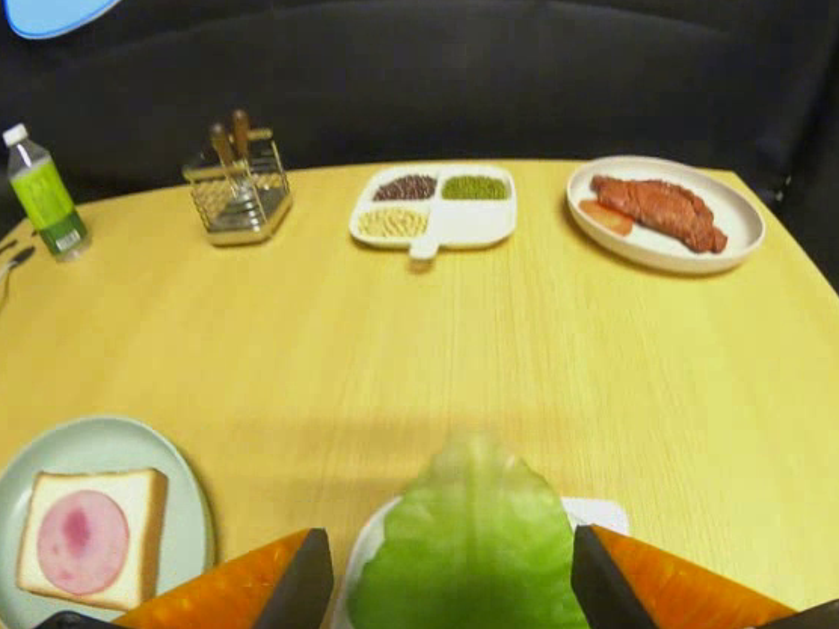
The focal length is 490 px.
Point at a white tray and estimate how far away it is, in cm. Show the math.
Pixel: (473, 225)
Edges: (353, 211), (516, 211)
Size in the image = 516 − 353 = 163 px
Real size ≈ 16.4 cm
Distance from the camera = focal length × real size ÷ size in the image = 490 × 16.4 ÷ 163 = 49.3 cm
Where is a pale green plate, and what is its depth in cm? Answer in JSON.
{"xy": [103, 444], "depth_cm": 27.4}
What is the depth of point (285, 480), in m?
0.28
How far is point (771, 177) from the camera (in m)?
0.69
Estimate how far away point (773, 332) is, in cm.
34.4
